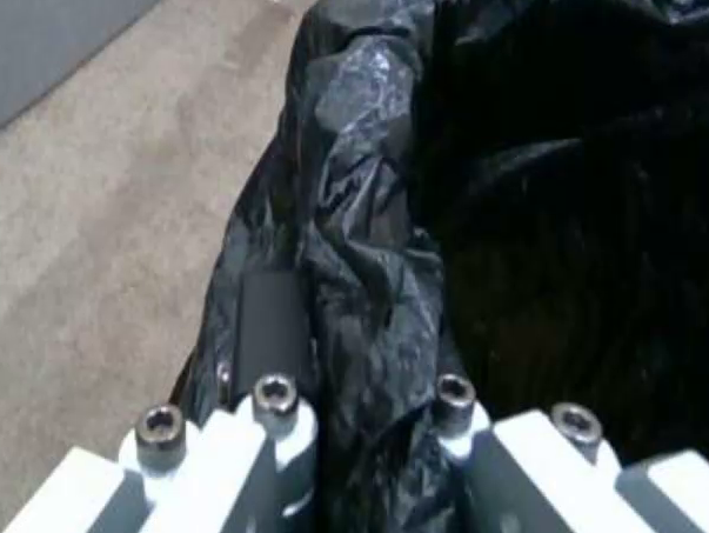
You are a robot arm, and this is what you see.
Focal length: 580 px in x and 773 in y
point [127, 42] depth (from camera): 0.74 m.
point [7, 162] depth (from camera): 0.55 m.
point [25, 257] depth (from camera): 0.50 m.
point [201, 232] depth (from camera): 0.59 m.
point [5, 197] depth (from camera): 0.53 m.
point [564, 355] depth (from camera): 0.25 m.
